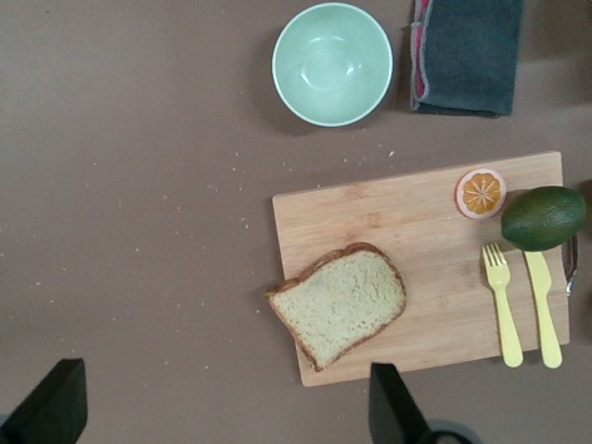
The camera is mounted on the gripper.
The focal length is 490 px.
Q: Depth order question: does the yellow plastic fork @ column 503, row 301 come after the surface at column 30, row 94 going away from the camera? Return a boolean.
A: true
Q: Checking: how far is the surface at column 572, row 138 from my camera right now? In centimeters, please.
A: 56.9 cm
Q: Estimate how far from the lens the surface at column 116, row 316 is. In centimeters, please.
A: 57.8 cm
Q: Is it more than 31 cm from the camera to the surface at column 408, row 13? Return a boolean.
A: true
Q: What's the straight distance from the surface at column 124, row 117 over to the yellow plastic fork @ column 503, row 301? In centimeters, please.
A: 48.6 cm
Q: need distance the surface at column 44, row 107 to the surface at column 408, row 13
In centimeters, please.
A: 41.4 cm
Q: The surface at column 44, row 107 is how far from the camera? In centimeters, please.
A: 51.6 cm
